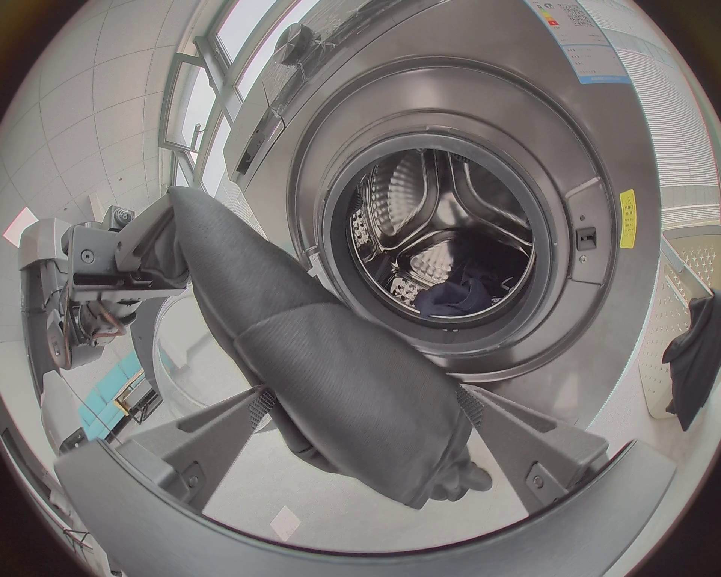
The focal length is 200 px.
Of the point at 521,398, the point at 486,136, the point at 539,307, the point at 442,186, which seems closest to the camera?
the point at 486,136

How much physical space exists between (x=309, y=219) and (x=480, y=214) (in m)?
0.374

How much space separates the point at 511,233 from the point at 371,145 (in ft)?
1.310

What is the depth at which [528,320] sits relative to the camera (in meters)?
0.191

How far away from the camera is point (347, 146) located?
0.201 m

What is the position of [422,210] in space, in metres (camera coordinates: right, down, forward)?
(0.155, -0.198, 0.465)

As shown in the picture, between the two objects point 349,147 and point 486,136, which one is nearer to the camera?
point 486,136

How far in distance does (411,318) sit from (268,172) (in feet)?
1.219

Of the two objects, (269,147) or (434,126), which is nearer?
(434,126)

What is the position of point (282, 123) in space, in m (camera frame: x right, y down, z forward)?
(-0.107, -0.226, 0.205)

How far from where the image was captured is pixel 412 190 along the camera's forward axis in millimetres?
458

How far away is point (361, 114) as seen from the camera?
0.556 feet

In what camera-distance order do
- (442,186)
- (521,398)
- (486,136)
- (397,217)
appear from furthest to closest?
(397,217) > (442,186) > (521,398) > (486,136)

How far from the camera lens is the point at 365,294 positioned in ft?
1.215

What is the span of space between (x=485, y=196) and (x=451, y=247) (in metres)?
0.159

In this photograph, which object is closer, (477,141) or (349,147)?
(477,141)

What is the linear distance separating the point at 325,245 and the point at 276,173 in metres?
0.143

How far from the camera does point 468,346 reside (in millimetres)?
268

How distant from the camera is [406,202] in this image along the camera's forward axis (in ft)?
1.604

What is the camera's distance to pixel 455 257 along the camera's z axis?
1.610 feet

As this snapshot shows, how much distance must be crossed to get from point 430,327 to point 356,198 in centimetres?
26.6

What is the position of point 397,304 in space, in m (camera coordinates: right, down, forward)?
(0.073, 0.034, 0.397)

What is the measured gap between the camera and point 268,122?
0.691 ft
